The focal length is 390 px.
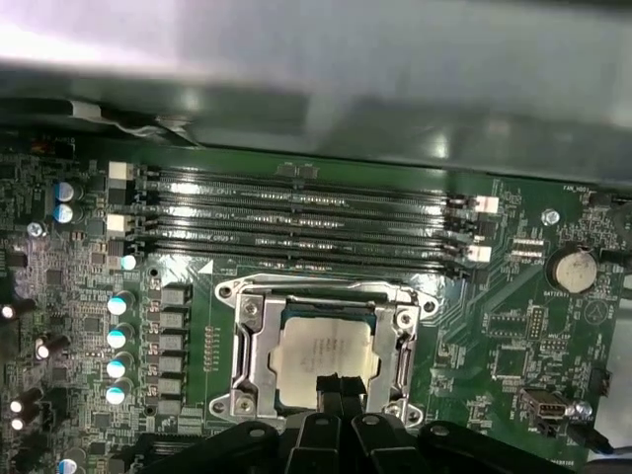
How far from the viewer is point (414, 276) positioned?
0.181 metres

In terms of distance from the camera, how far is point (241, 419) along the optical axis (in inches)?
7.24

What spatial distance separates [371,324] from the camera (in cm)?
17.7

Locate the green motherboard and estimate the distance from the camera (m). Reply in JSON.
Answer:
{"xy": [504, 327], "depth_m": 0.190}

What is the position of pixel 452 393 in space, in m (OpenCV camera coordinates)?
(0.068, 0.075, 0.193)

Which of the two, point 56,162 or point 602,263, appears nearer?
point 56,162

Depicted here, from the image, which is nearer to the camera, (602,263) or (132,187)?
(132,187)

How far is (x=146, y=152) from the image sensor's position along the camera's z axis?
0.167 m

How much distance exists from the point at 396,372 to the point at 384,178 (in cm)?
9.0

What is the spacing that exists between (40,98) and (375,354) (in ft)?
0.516

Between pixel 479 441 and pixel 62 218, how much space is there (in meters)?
0.172

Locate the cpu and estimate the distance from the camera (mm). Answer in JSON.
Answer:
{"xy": [321, 350], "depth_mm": 177}

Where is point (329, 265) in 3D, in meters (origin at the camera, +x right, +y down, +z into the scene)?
(0.006, 0.011, 0.178)

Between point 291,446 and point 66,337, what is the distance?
129 mm

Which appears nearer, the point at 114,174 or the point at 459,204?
the point at 114,174

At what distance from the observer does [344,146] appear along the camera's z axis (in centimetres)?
14.7

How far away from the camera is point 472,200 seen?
0.544 ft

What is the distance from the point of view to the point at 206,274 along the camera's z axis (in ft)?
0.579

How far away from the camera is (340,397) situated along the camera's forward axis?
13.9cm
